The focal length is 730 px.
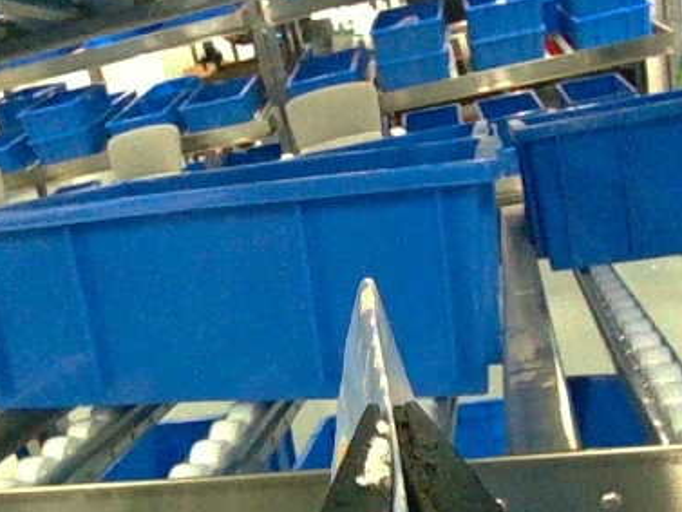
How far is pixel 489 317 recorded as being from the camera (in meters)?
0.529

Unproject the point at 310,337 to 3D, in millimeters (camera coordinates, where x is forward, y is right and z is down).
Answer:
(545, -23, 61)

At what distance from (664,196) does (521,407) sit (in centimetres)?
42.4

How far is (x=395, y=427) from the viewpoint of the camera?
9.1 cm

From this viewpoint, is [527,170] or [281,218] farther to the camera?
[527,170]

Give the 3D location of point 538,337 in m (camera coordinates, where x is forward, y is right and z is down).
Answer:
(0.593, 0.160, 0.066)

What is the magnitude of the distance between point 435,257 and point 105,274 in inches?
10.86

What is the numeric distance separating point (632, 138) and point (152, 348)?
1.773ft

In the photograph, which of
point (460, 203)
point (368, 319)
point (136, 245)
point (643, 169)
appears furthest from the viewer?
point (643, 169)

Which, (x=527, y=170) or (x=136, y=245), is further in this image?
(x=527, y=170)

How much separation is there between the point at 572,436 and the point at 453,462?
39.1 cm

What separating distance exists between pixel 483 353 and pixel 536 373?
45 millimetres

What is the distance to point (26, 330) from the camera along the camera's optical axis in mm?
636

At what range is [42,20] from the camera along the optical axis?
123.0 centimetres

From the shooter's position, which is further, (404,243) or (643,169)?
(643,169)

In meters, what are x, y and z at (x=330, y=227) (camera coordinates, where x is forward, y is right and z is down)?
(0.524, -0.008, -0.021)

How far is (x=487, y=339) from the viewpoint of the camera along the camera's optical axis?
52.3 cm

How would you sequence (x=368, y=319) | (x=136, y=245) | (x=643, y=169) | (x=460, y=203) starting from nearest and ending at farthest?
(x=368, y=319), (x=460, y=203), (x=136, y=245), (x=643, y=169)

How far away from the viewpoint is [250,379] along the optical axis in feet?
1.897

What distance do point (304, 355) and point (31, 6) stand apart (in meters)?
0.849

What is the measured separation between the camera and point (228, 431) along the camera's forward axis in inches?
21.63

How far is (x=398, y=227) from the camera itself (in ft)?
1.653

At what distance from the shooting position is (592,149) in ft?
2.599
